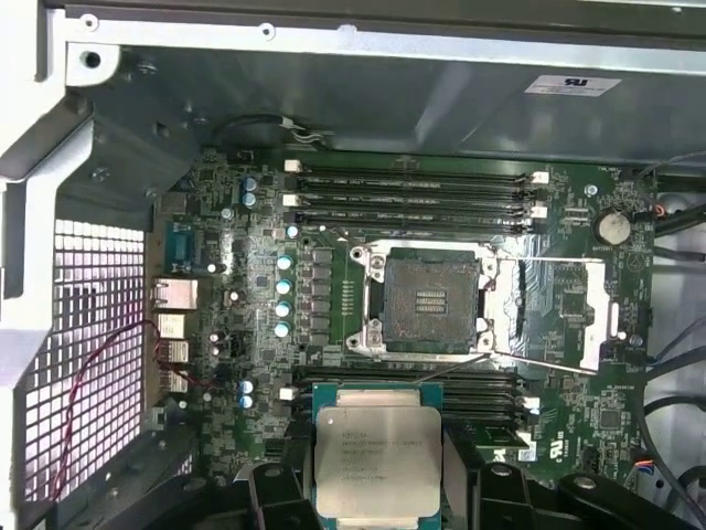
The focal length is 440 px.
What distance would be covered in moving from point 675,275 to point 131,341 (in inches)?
13.56

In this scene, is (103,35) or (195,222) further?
(195,222)

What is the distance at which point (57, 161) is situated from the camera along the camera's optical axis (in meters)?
0.137

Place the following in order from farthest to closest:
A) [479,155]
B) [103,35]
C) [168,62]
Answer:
[479,155] > [168,62] > [103,35]

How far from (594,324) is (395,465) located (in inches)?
5.78

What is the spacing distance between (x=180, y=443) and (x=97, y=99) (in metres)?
0.199

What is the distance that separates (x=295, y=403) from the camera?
10.52 inches

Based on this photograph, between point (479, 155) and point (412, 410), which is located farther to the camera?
point (479, 155)

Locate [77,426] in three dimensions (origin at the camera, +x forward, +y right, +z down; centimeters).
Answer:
(17.9, -11.4, 6.5)

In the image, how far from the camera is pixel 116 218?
8.06 inches

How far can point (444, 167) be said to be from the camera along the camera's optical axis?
27.5 centimetres

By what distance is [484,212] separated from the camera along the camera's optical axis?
27.5 cm

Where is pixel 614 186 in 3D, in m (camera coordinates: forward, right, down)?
(0.277, 0.168, -0.054)

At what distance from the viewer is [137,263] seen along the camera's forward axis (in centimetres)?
23.0

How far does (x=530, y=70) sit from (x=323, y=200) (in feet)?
0.522

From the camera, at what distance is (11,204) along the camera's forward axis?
13.8 cm

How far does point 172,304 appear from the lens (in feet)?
0.804

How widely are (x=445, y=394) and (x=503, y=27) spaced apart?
213 millimetres

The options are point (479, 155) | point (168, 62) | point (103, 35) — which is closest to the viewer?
point (103, 35)

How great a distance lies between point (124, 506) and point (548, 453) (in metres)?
0.247

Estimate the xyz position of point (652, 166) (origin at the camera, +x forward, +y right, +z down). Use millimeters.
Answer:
(265, 184, -64)

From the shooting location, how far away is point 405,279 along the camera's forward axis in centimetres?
27.4

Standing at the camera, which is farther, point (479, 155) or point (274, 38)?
point (479, 155)
